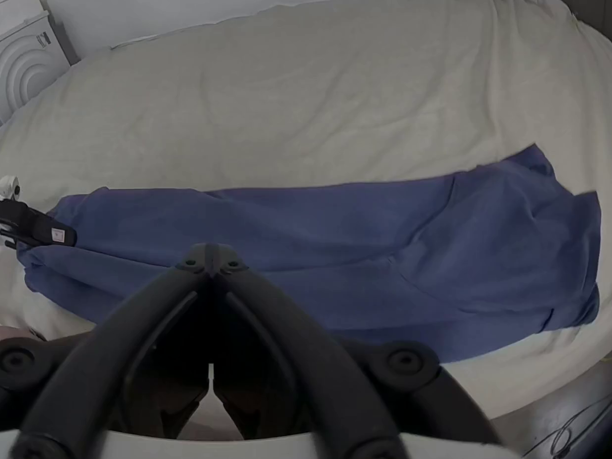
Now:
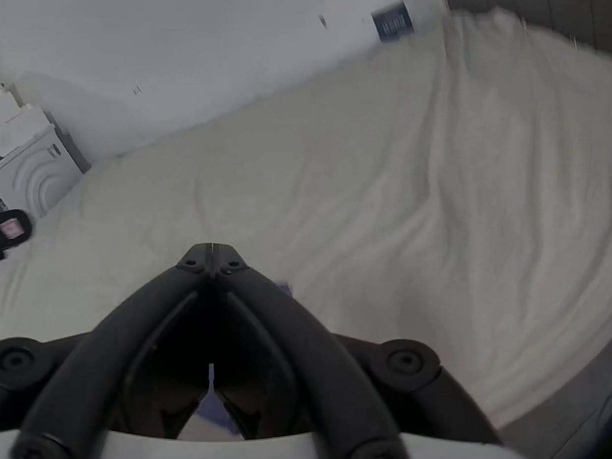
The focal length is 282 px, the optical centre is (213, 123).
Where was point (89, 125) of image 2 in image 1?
[85, 16]
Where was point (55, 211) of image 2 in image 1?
[34, 102]
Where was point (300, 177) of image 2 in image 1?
[335, 82]
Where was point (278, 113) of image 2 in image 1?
[305, 22]
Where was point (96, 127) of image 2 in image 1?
[93, 19]
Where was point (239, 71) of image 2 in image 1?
out of view
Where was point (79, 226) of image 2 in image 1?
[57, 115]
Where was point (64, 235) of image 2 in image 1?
[39, 124]
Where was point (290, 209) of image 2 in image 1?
[323, 114]
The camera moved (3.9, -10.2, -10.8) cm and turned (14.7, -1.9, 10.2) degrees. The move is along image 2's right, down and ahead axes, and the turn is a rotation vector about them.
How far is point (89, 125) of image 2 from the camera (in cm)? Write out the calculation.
In image 1: (85, 16)
Lens distortion: too large to triangulate
Depth ≈ 162.4 cm
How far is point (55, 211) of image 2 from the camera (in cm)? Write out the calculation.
In image 1: (34, 102)
Lens distortion: too large to triangulate
Depth ≈ 111.6 cm
